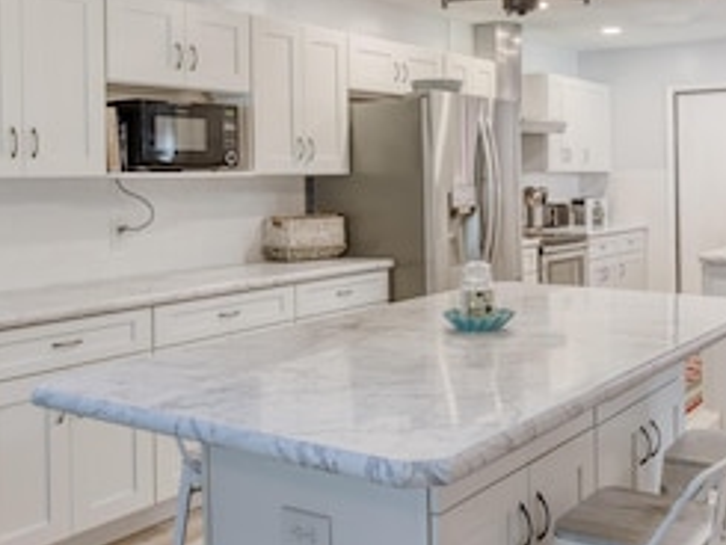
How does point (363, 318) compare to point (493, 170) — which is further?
point (493, 170)

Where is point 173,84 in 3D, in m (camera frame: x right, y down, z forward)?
(-0.79, -0.81, 3.96)

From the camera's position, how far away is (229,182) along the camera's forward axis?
4.61 m

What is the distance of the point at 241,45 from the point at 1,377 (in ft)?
6.06

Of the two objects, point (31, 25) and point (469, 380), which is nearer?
point (469, 380)

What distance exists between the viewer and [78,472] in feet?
11.2

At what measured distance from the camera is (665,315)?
260cm

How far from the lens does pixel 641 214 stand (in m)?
7.50

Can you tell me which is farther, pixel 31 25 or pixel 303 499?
pixel 31 25

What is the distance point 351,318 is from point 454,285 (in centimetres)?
197

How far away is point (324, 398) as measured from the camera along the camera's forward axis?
1819 millimetres

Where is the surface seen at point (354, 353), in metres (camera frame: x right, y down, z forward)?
(-0.01, 0.19, 2.27)

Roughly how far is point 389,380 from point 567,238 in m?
4.62

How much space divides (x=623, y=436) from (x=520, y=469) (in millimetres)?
568

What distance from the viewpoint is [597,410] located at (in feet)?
7.46

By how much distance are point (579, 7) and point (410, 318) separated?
3661 mm

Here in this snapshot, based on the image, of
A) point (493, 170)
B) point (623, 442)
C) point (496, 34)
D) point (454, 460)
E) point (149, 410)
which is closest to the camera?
point (454, 460)

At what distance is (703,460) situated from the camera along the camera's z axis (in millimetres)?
2289

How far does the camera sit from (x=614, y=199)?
7.63 m

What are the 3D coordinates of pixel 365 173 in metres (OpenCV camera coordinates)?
(0.03, -0.53, 4.82)

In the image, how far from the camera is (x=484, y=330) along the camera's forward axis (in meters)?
2.50

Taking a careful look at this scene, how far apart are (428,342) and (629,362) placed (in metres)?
0.57

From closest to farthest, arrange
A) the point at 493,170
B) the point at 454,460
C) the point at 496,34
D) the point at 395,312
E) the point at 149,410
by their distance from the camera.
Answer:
the point at 454,460
the point at 149,410
the point at 395,312
the point at 493,170
the point at 496,34
